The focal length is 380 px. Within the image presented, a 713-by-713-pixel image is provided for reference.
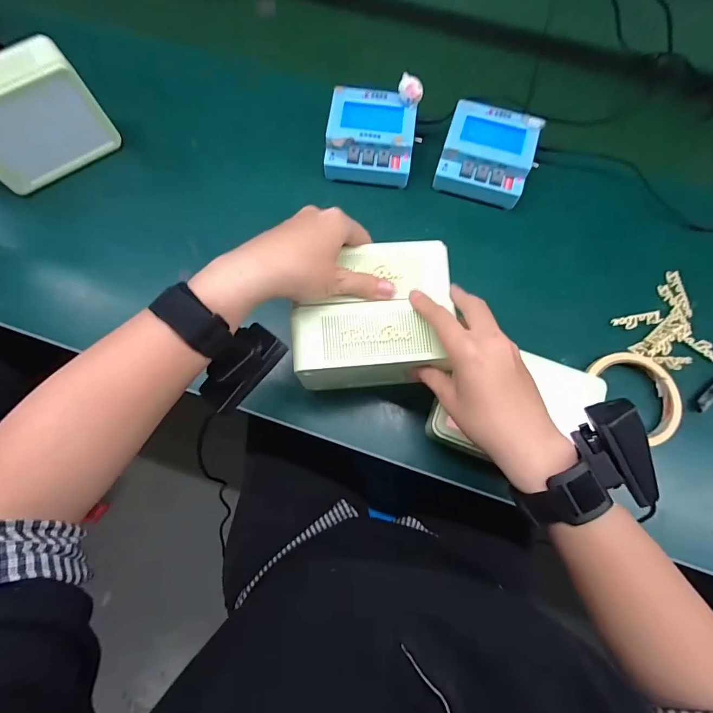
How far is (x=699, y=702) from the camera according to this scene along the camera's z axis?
22.5 cm

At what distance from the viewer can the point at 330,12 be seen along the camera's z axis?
612mm

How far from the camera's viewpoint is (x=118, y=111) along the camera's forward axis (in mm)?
500

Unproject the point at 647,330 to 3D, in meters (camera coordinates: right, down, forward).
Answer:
(0.318, -0.028, 0.416)

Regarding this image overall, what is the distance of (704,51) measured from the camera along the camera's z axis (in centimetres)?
85.8

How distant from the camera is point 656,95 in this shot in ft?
1.72

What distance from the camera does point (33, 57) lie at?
0.38m

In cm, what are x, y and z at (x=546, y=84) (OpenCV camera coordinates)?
(27.3, -39.1, 54.6)

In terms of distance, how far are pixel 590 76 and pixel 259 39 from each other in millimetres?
499

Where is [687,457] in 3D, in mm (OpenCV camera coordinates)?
(326, 100, 375)

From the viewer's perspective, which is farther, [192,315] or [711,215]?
[711,215]

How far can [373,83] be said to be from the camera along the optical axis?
2.063 feet

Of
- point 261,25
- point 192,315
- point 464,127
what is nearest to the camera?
point 192,315

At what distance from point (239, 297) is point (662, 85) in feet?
2.16

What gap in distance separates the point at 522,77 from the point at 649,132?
193mm

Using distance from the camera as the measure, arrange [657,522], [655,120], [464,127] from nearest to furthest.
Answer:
[657,522] < [464,127] < [655,120]

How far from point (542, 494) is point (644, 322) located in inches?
11.28

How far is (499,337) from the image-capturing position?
10.60 inches

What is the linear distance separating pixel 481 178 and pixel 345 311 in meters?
0.26

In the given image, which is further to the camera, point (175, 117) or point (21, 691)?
point (175, 117)

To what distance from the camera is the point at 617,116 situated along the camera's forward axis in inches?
21.06

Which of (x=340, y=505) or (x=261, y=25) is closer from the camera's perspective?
(x=340, y=505)

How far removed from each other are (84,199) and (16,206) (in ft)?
0.32
